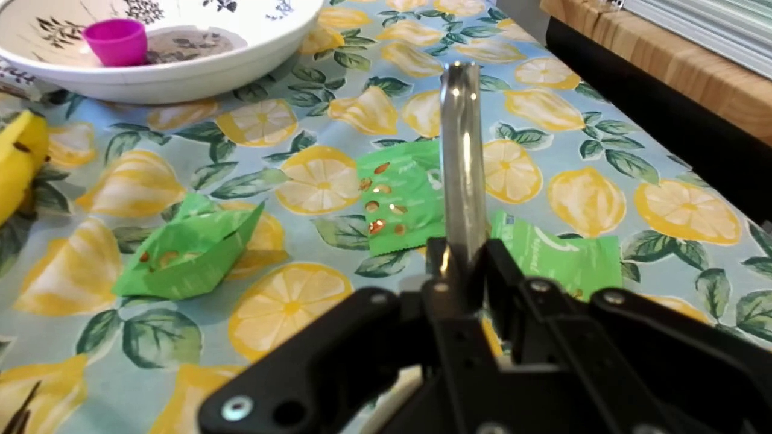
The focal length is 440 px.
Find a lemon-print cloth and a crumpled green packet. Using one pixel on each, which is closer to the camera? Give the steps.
Lemon-print cloth: pixel (482, 51), depth: about 55.3 cm
Crumpled green packet: pixel (187, 250), depth: about 28.5 cm
Comparison: 28.5 < 55.3
Closer to the camera: crumpled green packet
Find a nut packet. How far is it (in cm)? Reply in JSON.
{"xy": [398, 202], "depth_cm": 33.8}
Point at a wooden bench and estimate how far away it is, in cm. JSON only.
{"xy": [669, 63], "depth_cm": 43.4}
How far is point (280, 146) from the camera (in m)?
0.404
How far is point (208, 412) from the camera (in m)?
0.080
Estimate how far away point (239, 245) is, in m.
0.284
